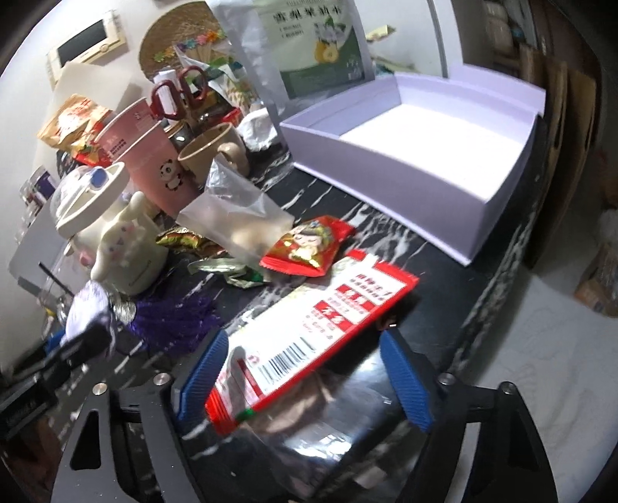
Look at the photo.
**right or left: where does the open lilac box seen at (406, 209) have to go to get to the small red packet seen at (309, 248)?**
Left

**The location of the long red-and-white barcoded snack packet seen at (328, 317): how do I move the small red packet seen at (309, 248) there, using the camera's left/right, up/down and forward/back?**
10 mm to the right, 39 mm down and 26 mm back

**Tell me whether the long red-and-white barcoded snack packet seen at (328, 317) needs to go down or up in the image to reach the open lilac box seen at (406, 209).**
Up

